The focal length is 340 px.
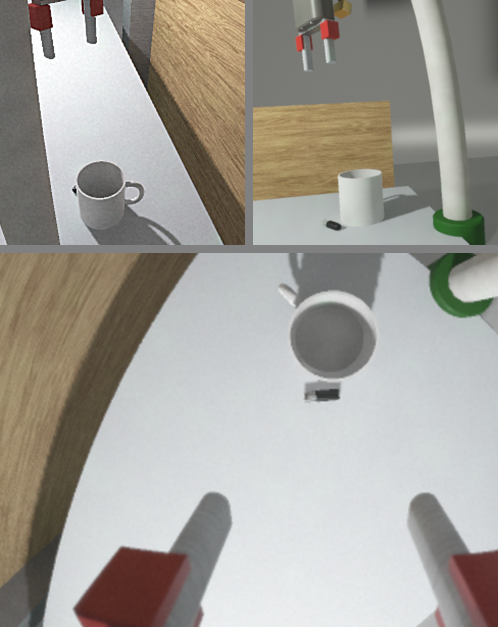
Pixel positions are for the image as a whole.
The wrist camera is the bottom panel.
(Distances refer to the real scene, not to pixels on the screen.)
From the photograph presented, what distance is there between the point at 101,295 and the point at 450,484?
785 millimetres

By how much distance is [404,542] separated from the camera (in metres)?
0.450

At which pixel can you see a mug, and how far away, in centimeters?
(331, 333), 38.7 centimeters

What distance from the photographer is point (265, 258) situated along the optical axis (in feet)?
1.247

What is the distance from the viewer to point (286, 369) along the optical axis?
41.4 cm

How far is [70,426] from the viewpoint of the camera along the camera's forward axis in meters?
0.932

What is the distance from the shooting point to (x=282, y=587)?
510mm

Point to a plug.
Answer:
[322, 395]

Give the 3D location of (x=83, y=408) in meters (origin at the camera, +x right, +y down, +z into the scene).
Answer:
(-0.510, -0.091, 0.942)

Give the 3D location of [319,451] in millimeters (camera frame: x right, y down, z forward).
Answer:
(92, 15, 435)

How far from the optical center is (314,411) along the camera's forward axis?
0.422 m

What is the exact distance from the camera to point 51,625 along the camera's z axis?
2.285 ft

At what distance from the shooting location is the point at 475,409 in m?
0.377
